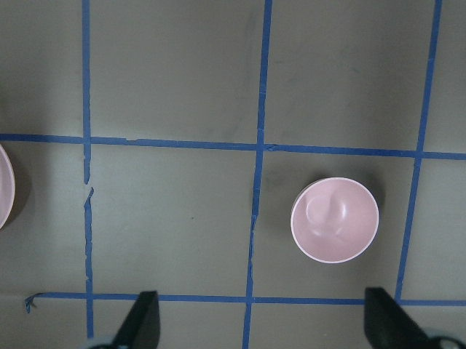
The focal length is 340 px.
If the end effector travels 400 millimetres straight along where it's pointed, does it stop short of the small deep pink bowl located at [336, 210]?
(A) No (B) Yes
(A) No
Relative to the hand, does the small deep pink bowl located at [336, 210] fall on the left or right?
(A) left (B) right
(B) right
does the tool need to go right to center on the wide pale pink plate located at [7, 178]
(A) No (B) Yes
(A) No
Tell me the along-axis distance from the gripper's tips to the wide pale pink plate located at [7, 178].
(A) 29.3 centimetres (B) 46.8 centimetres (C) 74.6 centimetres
(A) 29.3 centimetres
